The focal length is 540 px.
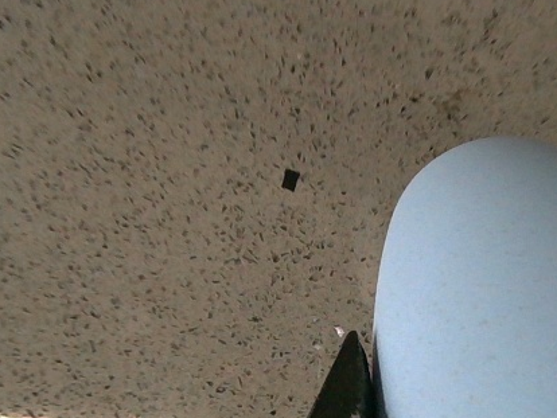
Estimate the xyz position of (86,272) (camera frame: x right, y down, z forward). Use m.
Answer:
(-0.072, 0.024, 0.207)

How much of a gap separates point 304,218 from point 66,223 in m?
0.090

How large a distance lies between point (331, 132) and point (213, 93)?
1.79 inches

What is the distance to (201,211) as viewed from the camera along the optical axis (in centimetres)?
20.3

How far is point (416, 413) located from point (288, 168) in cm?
13.7

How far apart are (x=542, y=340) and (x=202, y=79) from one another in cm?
16.4

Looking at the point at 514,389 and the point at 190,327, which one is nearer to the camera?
the point at 514,389

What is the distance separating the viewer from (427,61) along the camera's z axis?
0.193 meters

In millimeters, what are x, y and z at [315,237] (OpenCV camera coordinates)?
(14, 11, 199)

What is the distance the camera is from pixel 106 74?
20.5 centimetres

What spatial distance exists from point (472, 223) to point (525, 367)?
3.4cm

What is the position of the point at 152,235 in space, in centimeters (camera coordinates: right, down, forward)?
(-4.7, 1.0, 20.5)

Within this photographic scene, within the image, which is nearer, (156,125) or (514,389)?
(514,389)

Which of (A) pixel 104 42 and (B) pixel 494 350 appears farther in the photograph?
(A) pixel 104 42

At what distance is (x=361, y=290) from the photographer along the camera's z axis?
19.7 cm

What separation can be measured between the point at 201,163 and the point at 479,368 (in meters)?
0.152

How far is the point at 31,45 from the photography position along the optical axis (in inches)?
8.16

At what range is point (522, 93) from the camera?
0.190 m

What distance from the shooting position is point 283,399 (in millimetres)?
201

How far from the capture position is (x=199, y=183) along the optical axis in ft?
0.664

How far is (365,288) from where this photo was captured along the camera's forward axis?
7.75 inches
